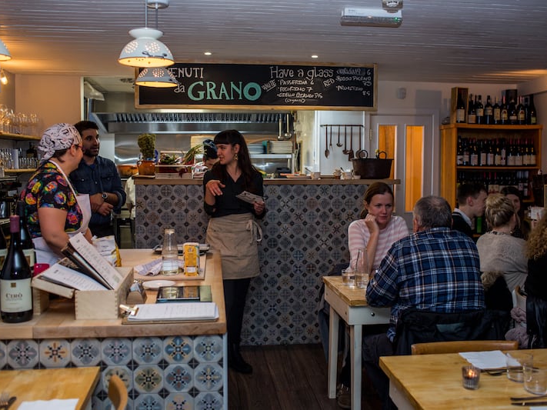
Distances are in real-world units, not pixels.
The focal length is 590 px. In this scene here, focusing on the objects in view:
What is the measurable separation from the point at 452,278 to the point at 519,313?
0.85 metres

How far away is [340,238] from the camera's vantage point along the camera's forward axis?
17.3ft

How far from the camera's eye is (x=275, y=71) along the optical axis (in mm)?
6012

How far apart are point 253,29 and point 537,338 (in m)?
3.06

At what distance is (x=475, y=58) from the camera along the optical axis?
580cm

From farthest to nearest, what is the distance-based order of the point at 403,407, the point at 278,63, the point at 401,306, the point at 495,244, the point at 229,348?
the point at 278,63 → the point at 229,348 → the point at 495,244 → the point at 401,306 → the point at 403,407

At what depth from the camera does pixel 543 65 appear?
6.08 m

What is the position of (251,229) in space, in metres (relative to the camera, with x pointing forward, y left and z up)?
(4.39, 0.17, -0.18)

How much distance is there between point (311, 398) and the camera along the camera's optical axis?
154 inches

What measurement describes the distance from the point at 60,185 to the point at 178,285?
0.71 metres

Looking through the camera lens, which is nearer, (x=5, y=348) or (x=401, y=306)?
(x=5, y=348)

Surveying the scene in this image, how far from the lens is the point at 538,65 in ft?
20.1

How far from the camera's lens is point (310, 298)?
17.3ft

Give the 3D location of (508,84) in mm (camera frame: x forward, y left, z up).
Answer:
(7404, -2960, 1524)

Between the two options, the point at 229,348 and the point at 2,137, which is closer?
the point at 229,348

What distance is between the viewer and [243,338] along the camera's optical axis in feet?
16.9

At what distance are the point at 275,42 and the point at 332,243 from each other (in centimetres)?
185

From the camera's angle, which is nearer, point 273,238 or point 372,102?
point 273,238

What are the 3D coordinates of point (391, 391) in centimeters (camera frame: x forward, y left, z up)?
(223, -45, -71)

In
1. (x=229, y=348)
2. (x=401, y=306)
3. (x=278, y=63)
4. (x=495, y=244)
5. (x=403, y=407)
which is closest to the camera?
(x=403, y=407)

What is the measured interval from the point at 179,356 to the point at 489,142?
6.11 meters

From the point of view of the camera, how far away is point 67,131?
272 centimetres

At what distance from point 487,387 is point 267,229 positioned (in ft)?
10.9
